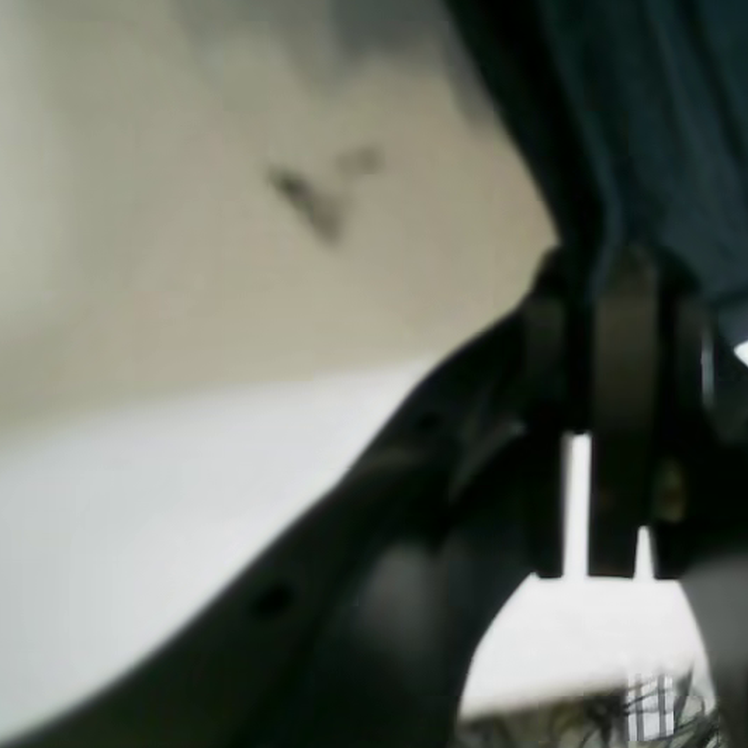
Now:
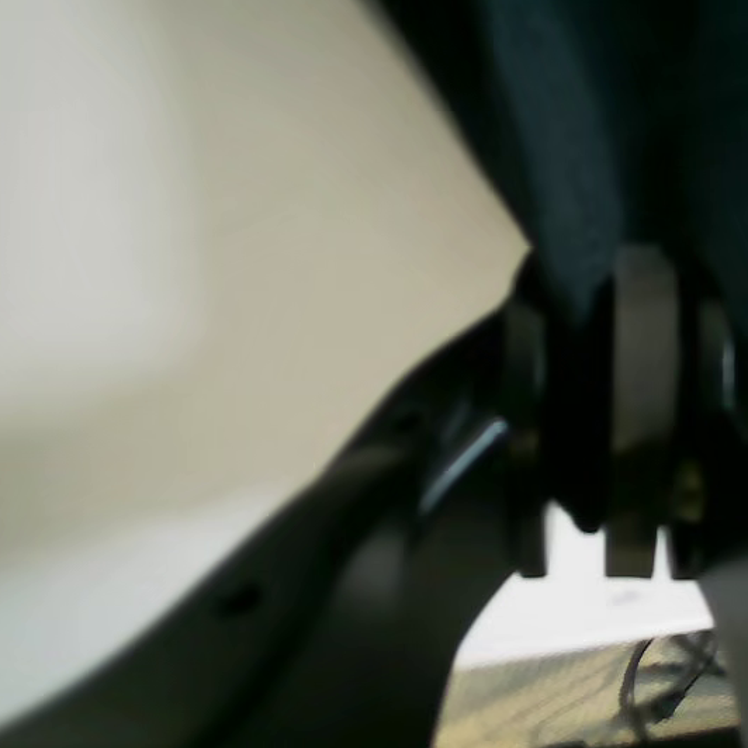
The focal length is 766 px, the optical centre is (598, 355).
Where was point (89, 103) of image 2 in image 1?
out of view
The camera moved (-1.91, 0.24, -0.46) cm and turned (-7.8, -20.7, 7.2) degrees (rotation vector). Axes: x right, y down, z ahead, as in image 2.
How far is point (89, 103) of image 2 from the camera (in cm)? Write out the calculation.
Same point in image 1: out of view, so can't triangulate
Estimated depth ~ 14.8 cm
